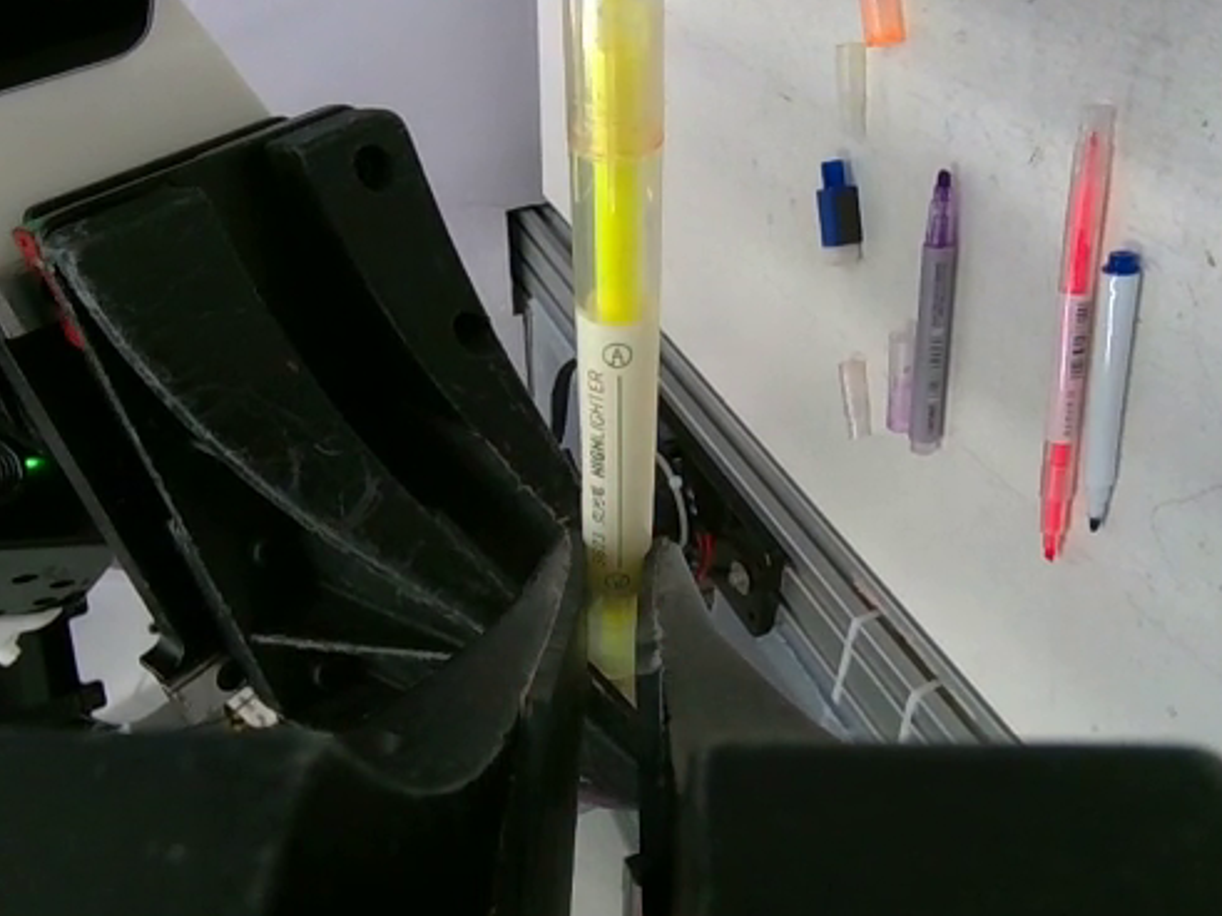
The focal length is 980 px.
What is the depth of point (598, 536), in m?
0.139
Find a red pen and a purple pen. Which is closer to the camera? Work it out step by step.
Red pen: at (1096, 143), depth ≈ 27.1 cm
Purple pen: at (937, 304), depth ≈ 34.5 cm
Depths: 27.1 < 34.5
Answer: red pen
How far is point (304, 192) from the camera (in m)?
0.159
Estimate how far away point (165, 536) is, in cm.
17.5
